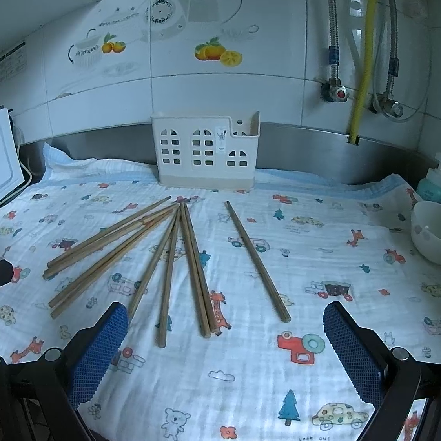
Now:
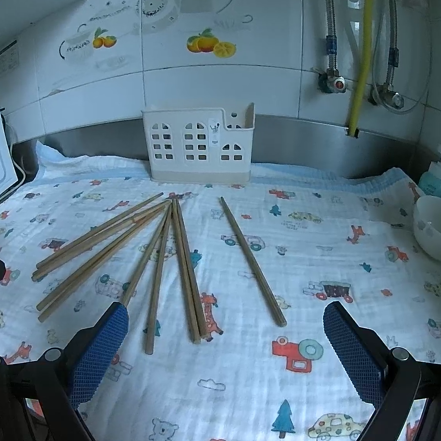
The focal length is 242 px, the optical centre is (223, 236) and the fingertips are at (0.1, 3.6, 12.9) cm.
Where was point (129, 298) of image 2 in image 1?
[140, 296]
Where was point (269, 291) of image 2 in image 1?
[274, 289]
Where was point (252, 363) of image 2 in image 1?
[258, 356]
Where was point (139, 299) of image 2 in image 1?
[151, 297]
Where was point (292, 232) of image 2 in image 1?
[295, 235]
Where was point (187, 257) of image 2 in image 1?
[196, 257]
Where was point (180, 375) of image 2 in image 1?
[191, 367]
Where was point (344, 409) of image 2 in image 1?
[345, 399]
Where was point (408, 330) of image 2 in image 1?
[404, 327]
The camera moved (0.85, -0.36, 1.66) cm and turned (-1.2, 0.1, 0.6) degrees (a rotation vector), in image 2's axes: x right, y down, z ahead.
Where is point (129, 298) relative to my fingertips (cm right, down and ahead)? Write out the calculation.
Same point in image 1: (140, 296)
Lens distortion: too large to triangulate
Depth ≈ 23.0 cm
Right of the camera ≈ -9.7 cm
Down from the camera ≈ 6.5 cm
Offset = (right, down, depth) - fingertips = (-9.7, 6.5, 23.0) - (0.1, 3.6, 12.9) = (-9.8, 2.9, 10.1) cm
Would the fingertips close on that exact spot? no
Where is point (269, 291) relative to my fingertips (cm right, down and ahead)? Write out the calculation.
Same point in image 1: (274, 289)
Lens distortion: small
With the camera's turn undone = (274, 289) rotated by (1.2, -0.1, -0.6) degrees = (274, 283)
Parallax in y = 283 - 291 = -8 px, too small to triangulate
Depth ≈ 23.6 cm
Right of the camera ≈ 4.6 cm
Down from the camera ≈ 5.5 cm
Offset = (right, down, depth) - fingertips = (4.6, 5.5, 23.6) - (0.1, 3.6, 12.9) = (4.5, 1.9, 10.7) cm
Would the fingertips close on that exact spot? no
